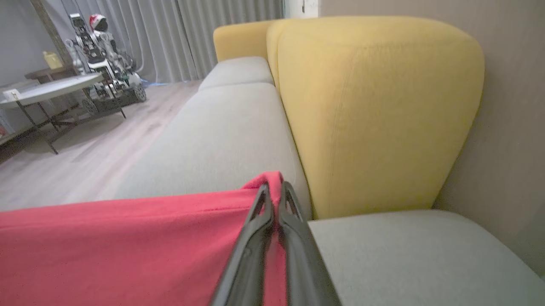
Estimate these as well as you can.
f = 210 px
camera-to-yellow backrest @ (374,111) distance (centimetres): 36.7
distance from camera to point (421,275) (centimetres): 29.7
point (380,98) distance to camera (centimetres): 35.6
